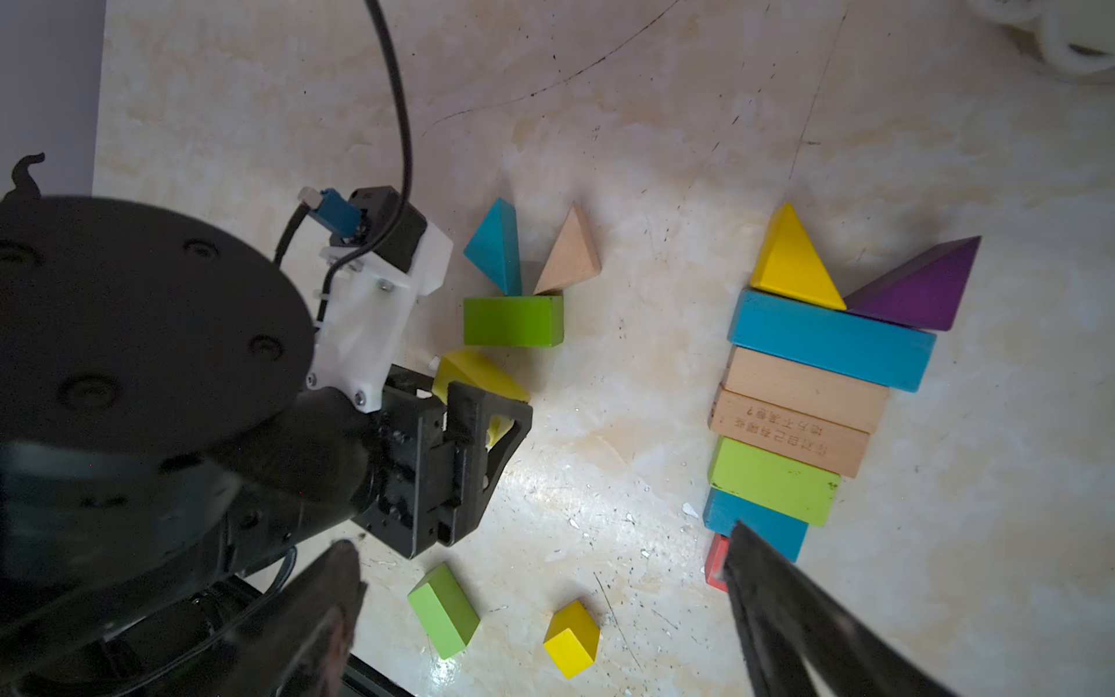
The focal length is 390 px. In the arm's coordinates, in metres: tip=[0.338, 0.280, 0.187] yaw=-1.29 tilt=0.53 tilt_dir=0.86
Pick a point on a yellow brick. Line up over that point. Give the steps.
Yellow brick: at (571, 642)
Where the gripper would land: (626, 411)
Gap right in the picture ≈ -0.031 m
Gap up in the picture ≈ -0.140 m
Picture right, in the arm's axes = (cos(yaw), sin(yaw)) = (cos(-1.29), sin(-1.29)) = (0.277, -0.961)
Picture up, in the arm's axes = (-sin(yaw), cos(yaw)) = (0.961, 0.277)
Move = gap right * picture right + gap up * picture up = -0.031 * (0.277, -0.961) + (-0.140) * (0.961, 0.277) = (-0.143, -0.009) m
Target = tip + move = (0.338, 0.280) + (-0.143, -0.009) = (0.195, 0.271) m
Length of the move = sqrt((-0.143)^2 + (-0.009)^2) = 0.143 m
Already lined up (within 0.02 m)? 0.143 >= 0.02, so no
